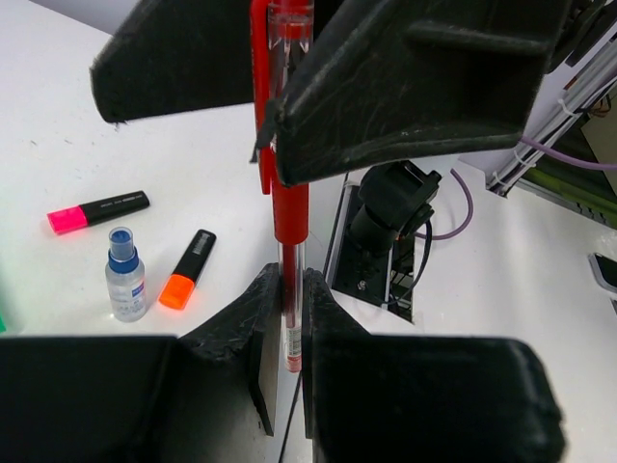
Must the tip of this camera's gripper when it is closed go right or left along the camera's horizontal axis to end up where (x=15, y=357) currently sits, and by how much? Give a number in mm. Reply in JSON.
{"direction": "left", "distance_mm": 20}

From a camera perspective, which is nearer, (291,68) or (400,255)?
(291,68)

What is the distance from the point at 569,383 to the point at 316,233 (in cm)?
40.0

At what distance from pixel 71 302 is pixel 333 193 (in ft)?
1.220

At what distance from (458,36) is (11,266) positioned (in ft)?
1.469

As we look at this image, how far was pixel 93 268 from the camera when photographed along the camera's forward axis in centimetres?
39.8

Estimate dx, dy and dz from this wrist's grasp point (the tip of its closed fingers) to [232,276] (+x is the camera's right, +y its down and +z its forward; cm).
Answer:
(-8.3, 3.2, 29.6)

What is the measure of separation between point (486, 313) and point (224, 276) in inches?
14.64

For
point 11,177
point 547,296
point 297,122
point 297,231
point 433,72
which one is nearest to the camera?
point 297,122

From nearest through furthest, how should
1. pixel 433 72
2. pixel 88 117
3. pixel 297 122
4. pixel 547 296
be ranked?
pixel 297 122, pixel 433 72, pixel 88 117, pixel 547 296

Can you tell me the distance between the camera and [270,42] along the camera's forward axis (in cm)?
7.7

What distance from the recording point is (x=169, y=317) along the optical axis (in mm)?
393

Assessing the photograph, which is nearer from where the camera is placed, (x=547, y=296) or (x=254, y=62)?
(x=254, y=62)

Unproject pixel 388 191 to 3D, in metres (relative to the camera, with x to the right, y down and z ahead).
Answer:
(0.090, -0.049, 0.430)

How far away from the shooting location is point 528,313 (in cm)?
56.7

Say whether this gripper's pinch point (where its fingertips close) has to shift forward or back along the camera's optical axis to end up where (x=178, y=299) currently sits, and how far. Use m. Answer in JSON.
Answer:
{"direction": "forward", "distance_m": 0.244}

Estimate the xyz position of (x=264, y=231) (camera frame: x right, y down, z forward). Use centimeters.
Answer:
(-5.8, -0.4, 50.0)

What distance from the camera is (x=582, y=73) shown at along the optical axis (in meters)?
0.581

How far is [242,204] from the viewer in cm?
51.7

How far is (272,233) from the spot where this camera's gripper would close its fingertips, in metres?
0.355

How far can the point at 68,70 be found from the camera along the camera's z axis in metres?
0.568

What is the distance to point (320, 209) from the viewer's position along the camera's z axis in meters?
0.557

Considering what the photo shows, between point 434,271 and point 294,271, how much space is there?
47.8 centimetres

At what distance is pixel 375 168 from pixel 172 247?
255mm

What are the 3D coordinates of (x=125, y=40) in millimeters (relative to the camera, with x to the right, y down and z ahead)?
(-39, -42, 80)

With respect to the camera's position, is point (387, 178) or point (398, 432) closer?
point (398, 432)

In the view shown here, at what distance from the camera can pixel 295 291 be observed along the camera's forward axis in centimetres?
12.6
